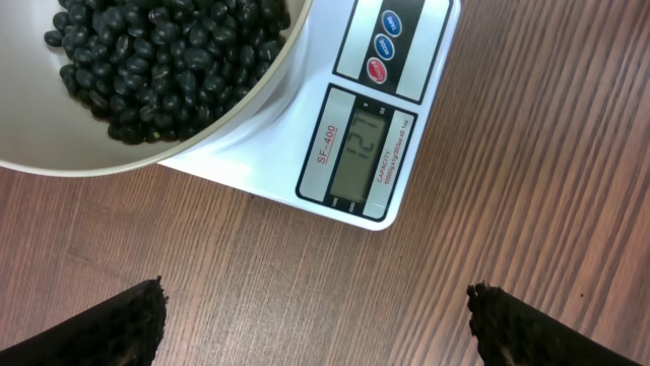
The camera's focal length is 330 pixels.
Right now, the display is 11 cm from the gripper tips.
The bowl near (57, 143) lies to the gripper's left.
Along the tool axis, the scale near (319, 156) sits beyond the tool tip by 11 cm.
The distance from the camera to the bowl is 14 cm.
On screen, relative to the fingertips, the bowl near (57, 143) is higher.
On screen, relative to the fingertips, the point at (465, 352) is lower.
